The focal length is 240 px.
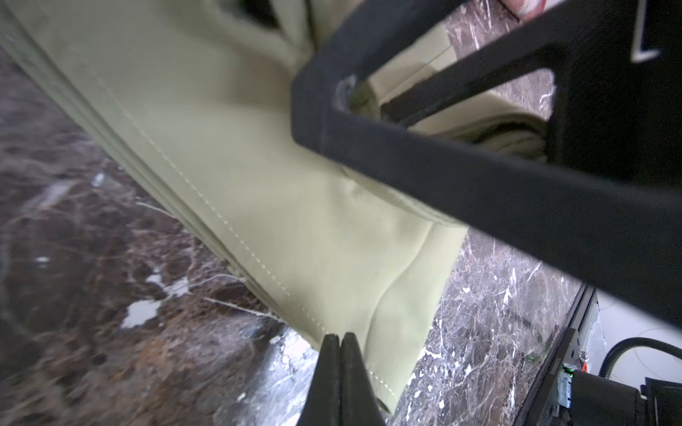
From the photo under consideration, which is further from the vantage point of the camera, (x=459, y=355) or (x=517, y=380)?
(x=517, y=380)

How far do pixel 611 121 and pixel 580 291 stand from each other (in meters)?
0.525

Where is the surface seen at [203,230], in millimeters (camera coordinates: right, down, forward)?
(-53, 6, 93)

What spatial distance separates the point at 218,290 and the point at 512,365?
295 mm

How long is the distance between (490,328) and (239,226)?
24.2cm

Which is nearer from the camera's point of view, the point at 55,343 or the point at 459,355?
the point at 55,343

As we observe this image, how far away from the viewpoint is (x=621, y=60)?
0.060 m

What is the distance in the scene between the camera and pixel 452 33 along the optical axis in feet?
0.753

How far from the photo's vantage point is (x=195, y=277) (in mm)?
92

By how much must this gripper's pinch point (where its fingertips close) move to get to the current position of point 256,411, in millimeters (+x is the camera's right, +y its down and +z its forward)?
(-34, 27, 6)

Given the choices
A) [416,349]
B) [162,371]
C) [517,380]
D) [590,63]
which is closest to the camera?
[590,63]

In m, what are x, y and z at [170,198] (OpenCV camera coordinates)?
(-0.062, -0.005, 0.088)

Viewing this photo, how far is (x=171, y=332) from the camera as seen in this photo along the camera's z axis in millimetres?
86

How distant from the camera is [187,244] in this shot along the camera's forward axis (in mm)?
91

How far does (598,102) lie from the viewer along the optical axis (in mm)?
63

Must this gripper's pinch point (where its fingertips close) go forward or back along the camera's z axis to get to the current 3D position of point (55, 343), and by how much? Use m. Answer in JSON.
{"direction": "back", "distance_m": 0.024}

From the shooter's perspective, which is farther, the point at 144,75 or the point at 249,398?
the point at 249,398

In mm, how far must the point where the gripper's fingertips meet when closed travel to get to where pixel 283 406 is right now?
41

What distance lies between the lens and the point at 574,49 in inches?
2.52

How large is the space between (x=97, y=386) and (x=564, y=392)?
0.420 metres

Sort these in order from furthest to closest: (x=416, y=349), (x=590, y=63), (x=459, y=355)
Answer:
(x=459, y=355) > (x=416, y=349) > (x=590, y=63)

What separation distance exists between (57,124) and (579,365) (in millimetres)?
554

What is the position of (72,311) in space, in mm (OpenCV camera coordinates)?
(-81, 28, 73)

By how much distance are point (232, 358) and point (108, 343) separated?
1.59 inches

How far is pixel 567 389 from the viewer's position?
0.277 m

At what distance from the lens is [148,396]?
0.081 m

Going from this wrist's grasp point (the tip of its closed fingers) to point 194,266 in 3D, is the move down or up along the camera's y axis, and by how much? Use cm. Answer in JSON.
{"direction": "up", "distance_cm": 3.2}
